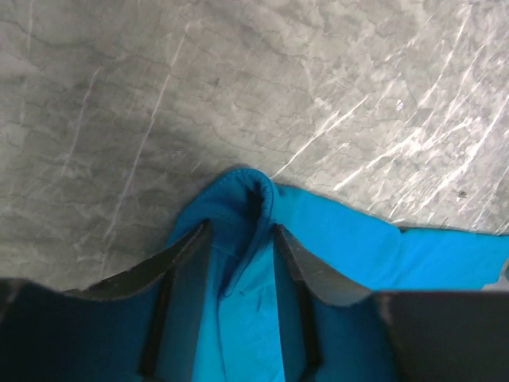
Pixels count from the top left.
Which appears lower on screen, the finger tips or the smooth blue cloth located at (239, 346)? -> the smooth blue cloth located at (239, 346)
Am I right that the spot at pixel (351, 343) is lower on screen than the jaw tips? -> yes
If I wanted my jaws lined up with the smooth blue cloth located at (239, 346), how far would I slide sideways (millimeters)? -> left: 3
